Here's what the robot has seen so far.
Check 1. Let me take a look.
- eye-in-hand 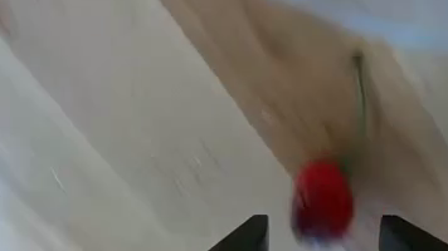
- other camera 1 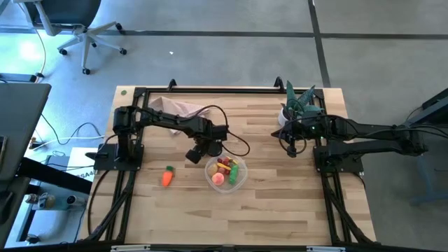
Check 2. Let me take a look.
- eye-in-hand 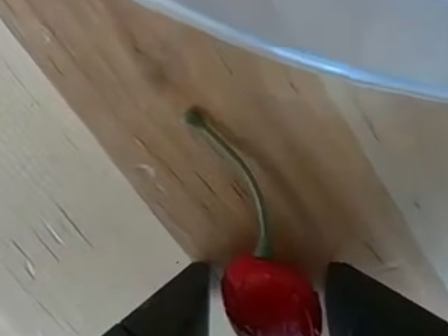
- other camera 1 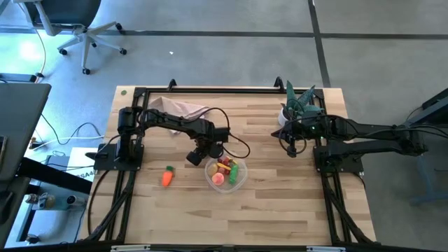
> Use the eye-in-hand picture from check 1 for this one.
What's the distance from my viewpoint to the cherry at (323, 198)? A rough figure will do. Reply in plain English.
As far as I can tell, the cherry at (323, 198) is 0.11 m from the camera.
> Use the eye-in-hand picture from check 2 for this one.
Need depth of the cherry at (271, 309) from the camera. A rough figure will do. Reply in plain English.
Seen from the camera, the cherry at (271, 309) lies at a depth of 0.10 m.
